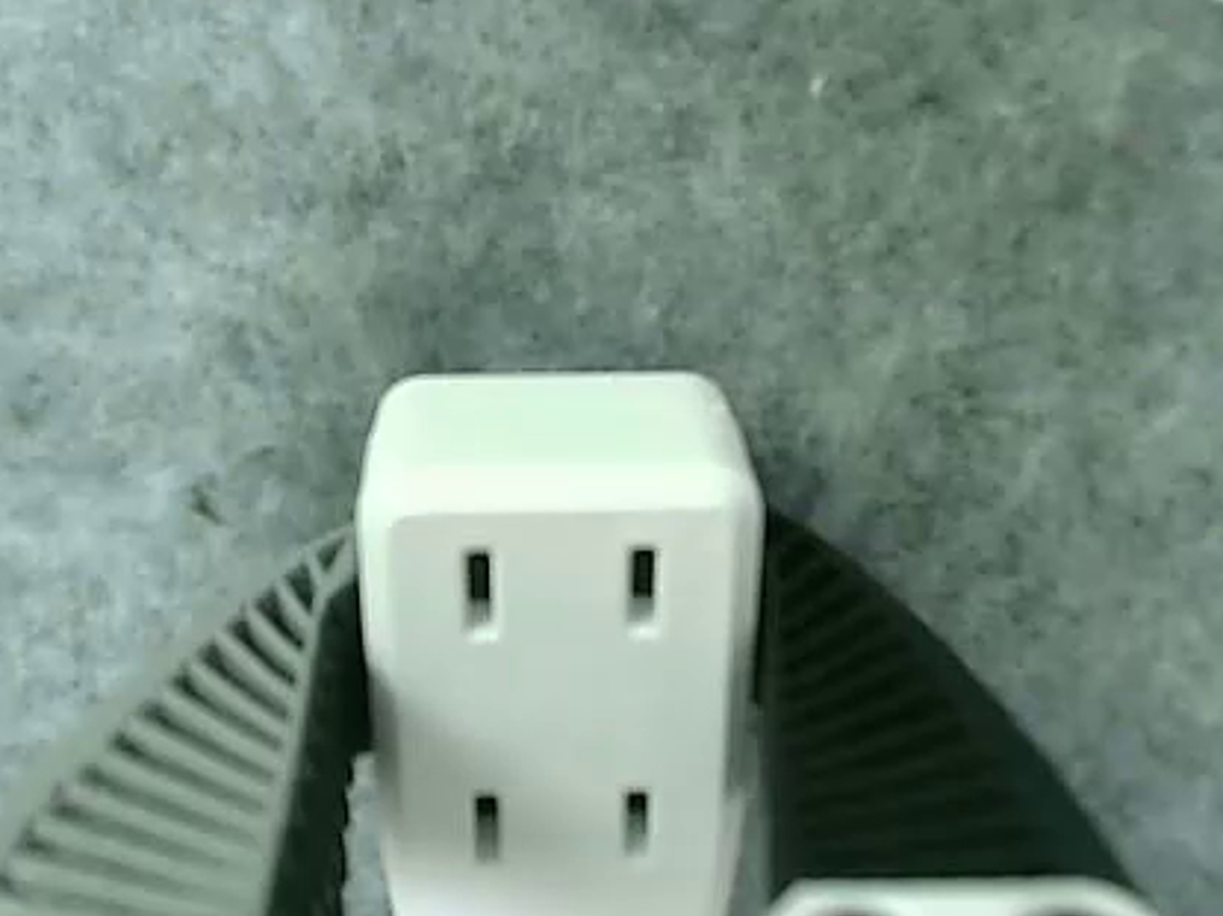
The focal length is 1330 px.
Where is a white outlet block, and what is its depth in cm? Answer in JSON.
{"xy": [558, 522], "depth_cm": 9.7}
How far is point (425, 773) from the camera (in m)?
0.103
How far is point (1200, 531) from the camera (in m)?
0.131
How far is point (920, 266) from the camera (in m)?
0.124
